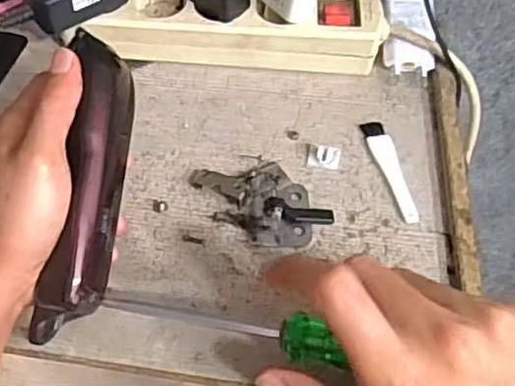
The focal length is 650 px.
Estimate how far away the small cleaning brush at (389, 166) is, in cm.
42.3
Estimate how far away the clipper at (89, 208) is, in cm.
36.4
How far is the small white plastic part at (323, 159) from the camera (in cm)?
43.2
